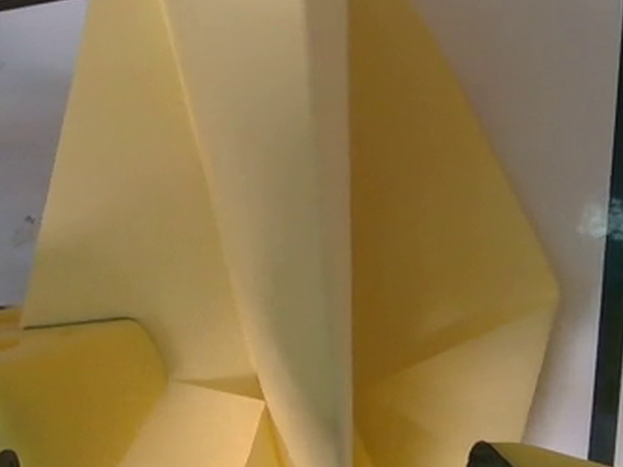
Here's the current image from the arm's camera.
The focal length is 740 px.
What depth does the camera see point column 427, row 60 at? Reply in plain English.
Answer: The depth of point column 427, row 60 is 0.136 m.
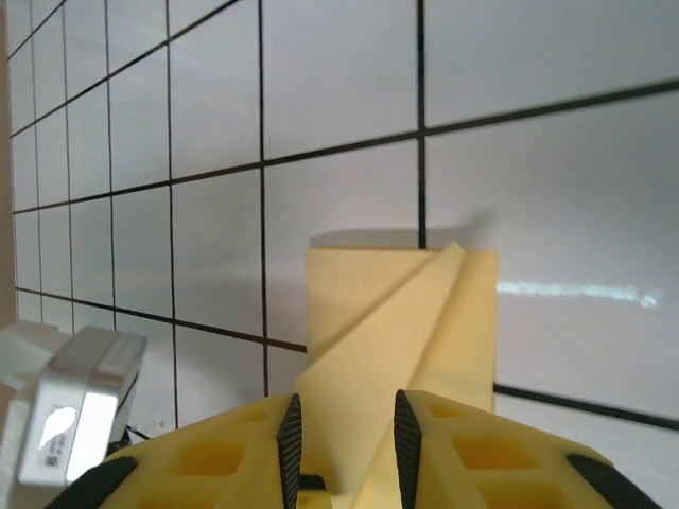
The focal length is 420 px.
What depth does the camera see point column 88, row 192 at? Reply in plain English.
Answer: The depth of point column 88, row 192 is 0.393 m.
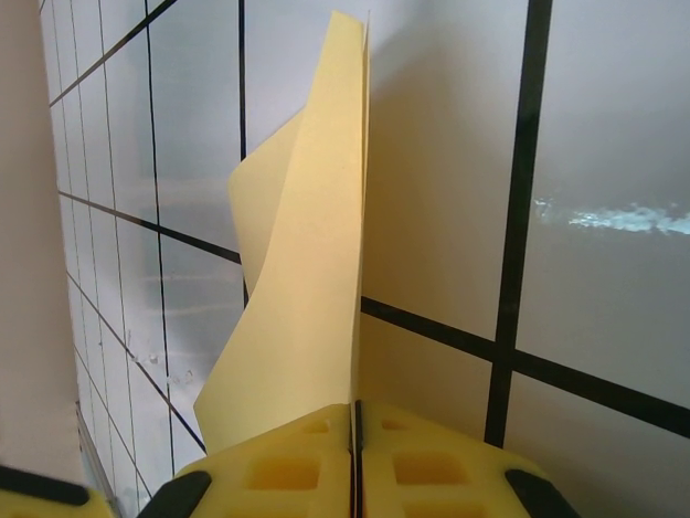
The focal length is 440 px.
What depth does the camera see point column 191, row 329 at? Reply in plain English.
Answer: The depth of point column 191, row 329 is 0.204 m.
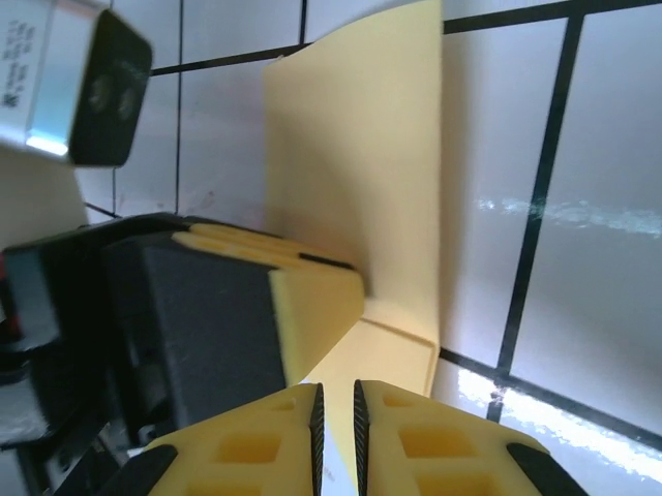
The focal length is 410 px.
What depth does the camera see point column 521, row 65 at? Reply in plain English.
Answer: The depth of point column 521, row 65 is 0.109 m.
